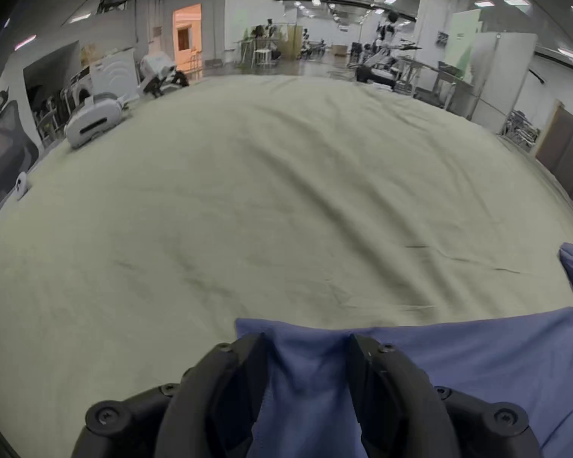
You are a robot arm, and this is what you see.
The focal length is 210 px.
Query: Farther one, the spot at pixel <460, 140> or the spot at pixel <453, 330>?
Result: spot at pixel <460, 140>
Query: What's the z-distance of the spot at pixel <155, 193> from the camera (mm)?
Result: 190
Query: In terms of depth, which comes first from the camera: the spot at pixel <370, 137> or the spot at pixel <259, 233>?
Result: spot at pixel <259, 233>
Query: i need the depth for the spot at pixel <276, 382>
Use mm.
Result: 107
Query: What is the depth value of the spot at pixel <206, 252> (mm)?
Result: 144
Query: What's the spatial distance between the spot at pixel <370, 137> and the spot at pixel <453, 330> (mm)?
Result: 275
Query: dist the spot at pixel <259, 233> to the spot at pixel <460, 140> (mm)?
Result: 508
